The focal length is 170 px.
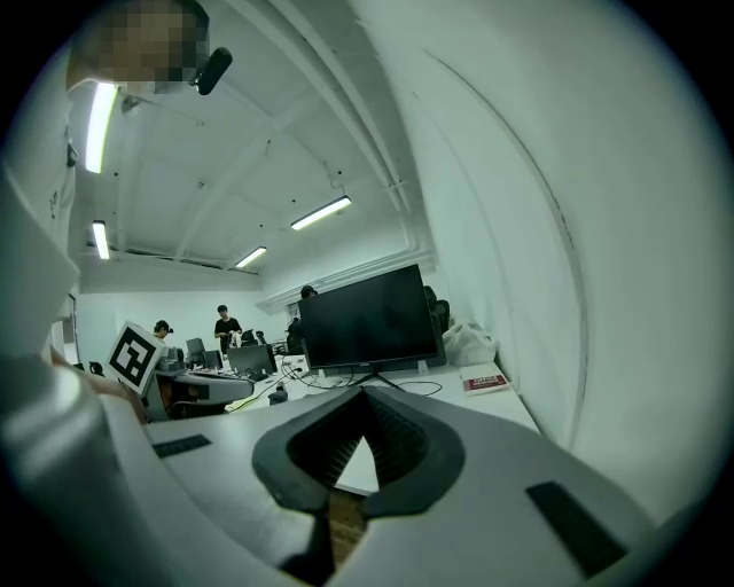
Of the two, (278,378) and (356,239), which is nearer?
(278,378)

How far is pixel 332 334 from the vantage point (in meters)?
0.729

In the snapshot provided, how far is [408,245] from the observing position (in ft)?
9.429

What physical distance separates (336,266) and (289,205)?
1437 mm

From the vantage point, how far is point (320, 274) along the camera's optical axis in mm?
3576

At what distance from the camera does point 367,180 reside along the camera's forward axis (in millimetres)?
2427

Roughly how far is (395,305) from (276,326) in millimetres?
4389

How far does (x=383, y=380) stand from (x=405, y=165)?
2505mm

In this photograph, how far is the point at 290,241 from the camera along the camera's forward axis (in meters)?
3.678

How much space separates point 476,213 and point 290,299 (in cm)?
408.8

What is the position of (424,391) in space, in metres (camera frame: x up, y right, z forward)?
(-0.308, 0.188, 0.505)

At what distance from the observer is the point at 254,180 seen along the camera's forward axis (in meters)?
1.897

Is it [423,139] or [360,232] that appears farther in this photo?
[360,232]

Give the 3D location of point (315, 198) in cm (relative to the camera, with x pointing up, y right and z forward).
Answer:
(163.7, -85.5, 262.0)

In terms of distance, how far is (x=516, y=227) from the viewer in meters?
0.276

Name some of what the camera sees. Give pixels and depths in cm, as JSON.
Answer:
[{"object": "monitor", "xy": [367, 317], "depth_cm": 67.6}, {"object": "red booklet", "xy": [483, 381], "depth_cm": 44.7}]

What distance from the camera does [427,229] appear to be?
9.255ft

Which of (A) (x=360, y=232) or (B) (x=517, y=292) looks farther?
(A) (x=360, y=232)
